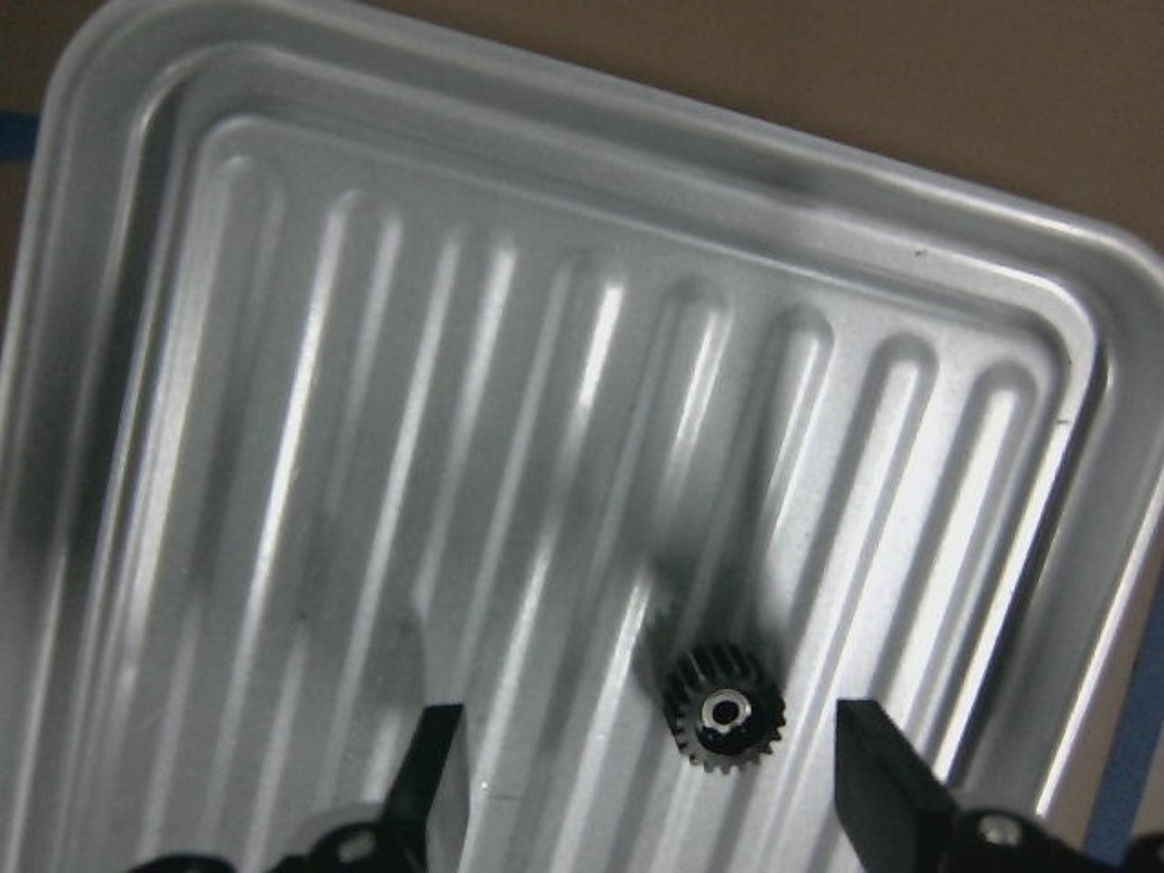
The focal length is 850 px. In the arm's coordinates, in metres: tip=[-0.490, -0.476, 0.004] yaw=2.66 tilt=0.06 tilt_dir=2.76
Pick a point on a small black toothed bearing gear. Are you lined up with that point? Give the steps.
Small black toothed bearing gear: at (724, 708)
Going straight down, the gripper lands at: (644, 729)
Error right in the picture: about 0.014 m
Error up in the picture: about 0.008 m
Picture right, in the arm's axes = (cos(yaw), sin(yaw)) = (cos(2.66), sin(2.66)) = (-0.886, 0.463)
Picture up, in the arm's axes = (-sin(yaw), cos(yaw)) = (-0.463, -0.886)
Move = error right * picture right + error up * picture up = 0.014 * (-0.886, 0.463) + 0.008 * (-0.463, -0.886) = (-0.016, -0.001) m
Target = tip + move = (-0.490, -0.476) + (-0.016, -0.001) = (-0.506, -0.477) m
Distance to move = sqrt((-0.016)^2 + (-0.001)^2) = 0.016 m
Lined up (within 0.02 m)? 0.016 < 0.02, so yes
